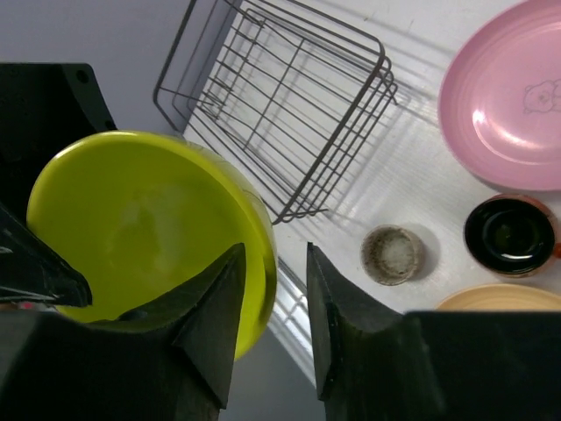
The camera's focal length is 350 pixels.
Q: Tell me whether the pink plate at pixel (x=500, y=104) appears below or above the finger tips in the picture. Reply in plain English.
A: In the picture, the pink plate at pixel (x=500, y=104) is above the finger tips.
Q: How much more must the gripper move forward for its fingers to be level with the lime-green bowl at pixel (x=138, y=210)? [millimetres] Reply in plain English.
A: Along where the gripper points, the separation between its tips and the lime-green bowl at pixel (x=138, y=210) is 30 millimetres.
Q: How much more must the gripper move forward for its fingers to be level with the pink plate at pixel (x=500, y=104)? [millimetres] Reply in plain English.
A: Along where the gripper points, the separation between its tips and the pink plate at pixel (x=500, y=104) is 249 millimetres.
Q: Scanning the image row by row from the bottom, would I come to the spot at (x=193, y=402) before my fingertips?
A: Yes.
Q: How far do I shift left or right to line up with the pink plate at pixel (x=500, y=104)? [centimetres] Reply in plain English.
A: The arm's lateral step to align the jaws with the pink plate at pixel (x=500, y=104) is 23.7 centimetres to the right.
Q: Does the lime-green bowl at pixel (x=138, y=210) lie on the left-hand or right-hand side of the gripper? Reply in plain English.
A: In this image, the lime-green bowl at pixel (x=138, y=210) sits on the gripper's left.
